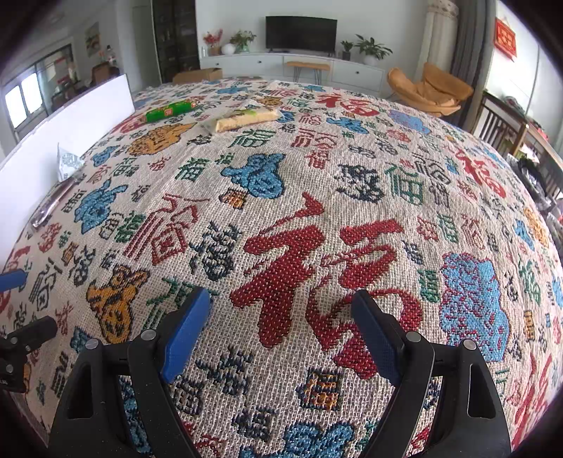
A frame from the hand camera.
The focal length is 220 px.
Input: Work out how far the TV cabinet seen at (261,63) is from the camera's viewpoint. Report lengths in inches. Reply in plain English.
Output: The TV cabinet seen at (261,63) appears at a camera distance of 82.8 inches.
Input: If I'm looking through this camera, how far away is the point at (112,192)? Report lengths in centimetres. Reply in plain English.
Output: From where the picture was taken, the point at (112,192) is about 18.0 centimetres away.
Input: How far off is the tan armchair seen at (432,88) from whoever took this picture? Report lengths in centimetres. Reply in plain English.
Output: The distance between the lens and the tan armchair seen at (432,88) is 132.0 centimetres.
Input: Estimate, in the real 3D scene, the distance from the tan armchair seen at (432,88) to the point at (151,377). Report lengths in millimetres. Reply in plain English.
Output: The 3D distance between the tan armchair seen at (432,88) and the point at (151,377) comes to 2431 millimetres.
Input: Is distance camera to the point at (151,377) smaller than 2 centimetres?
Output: no
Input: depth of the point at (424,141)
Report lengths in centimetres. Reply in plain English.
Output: In camera coordinates, the point at (424,141) has a depth of 26.5 centimetres.
